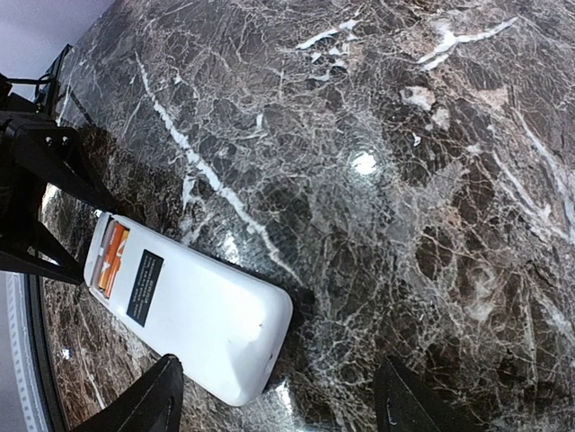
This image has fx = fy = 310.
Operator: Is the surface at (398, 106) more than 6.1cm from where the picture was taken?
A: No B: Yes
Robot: B
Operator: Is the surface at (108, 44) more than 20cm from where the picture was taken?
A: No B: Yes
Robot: B
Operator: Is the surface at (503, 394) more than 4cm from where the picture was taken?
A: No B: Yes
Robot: B
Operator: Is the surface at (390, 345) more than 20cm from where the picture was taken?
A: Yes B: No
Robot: B
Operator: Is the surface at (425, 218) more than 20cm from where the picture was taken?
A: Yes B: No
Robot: B
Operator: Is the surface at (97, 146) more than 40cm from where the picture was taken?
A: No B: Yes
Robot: A
